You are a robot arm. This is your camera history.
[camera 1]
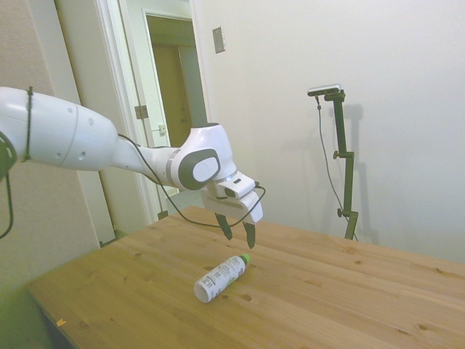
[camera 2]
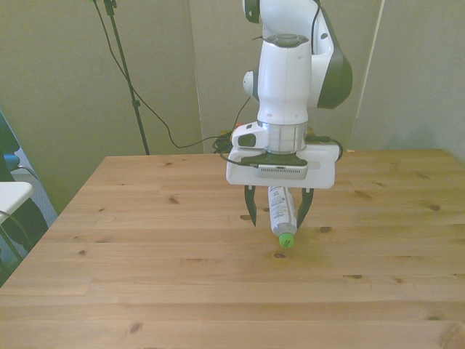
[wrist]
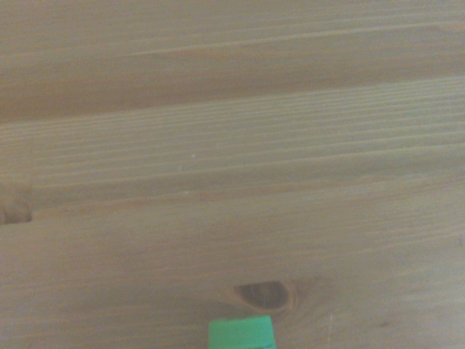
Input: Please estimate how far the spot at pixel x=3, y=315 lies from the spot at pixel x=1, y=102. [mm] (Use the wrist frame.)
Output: 118 mm
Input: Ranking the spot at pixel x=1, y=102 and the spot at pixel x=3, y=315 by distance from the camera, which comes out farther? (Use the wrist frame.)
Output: the spot at pixel x=1, y=102
